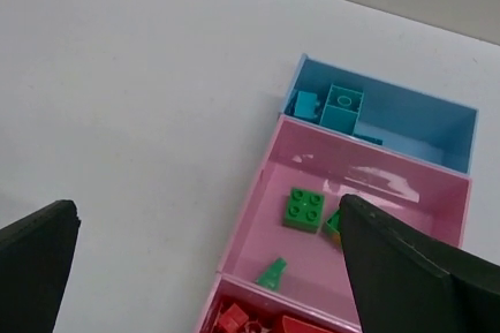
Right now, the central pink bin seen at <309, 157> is 31.3 cm from the gripper tips.
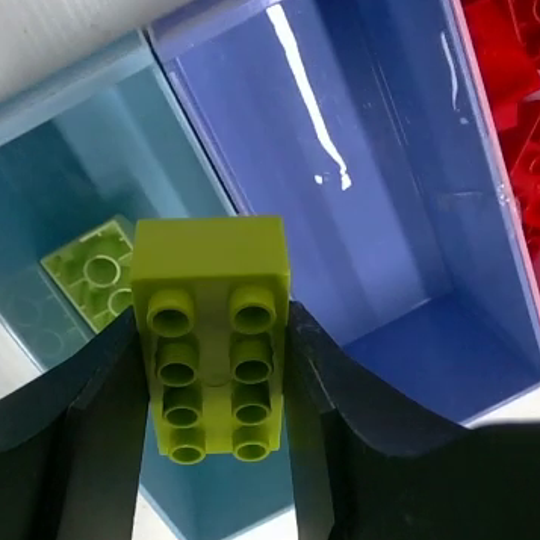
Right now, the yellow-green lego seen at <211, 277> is 3.0 cm from the gripper tips.
